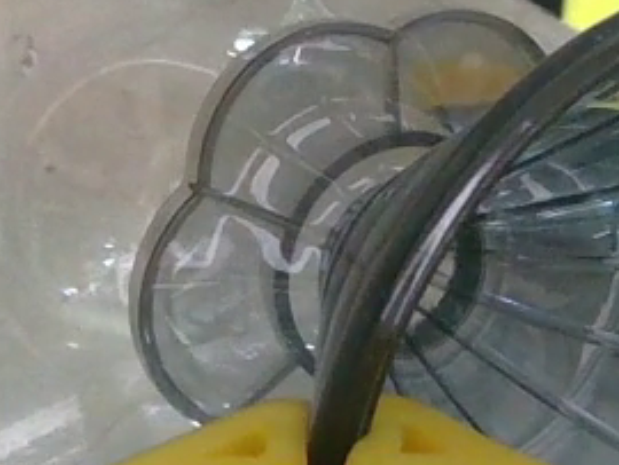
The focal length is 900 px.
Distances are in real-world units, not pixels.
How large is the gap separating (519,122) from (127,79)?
20.8 cm

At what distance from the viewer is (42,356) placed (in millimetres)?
275

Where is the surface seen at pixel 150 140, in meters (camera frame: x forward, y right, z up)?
(0.281, -0.050, 0.029)

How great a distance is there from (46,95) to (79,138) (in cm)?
1.6

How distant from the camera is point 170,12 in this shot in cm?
27.8

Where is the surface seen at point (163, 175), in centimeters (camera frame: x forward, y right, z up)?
(28.5, -4.6, 1.9)

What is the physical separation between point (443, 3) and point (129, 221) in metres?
0.14

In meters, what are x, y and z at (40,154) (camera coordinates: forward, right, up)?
(0.266, -0.080, 0.023)

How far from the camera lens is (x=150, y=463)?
3.09 inches

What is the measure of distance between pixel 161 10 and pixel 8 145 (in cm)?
6.2

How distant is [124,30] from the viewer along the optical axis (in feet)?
0.89

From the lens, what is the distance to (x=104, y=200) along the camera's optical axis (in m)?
0.28

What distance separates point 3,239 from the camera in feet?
0.87

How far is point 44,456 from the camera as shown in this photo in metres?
0.28

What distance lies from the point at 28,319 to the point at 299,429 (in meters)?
0.20

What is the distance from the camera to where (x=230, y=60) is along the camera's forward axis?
0.29 metres

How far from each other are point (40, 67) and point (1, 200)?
40 mm

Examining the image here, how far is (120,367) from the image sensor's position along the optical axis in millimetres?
286
